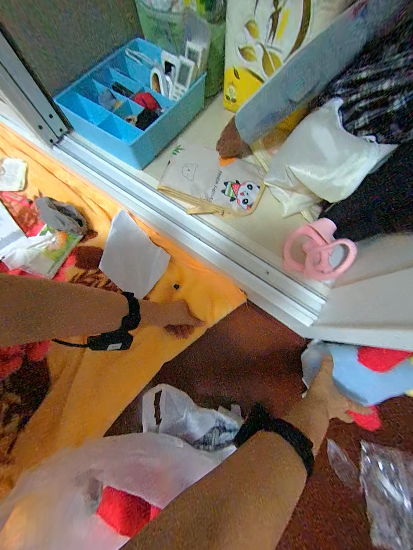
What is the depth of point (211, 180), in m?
0.440
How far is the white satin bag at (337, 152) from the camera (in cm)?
38.7
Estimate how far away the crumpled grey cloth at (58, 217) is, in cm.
43.6
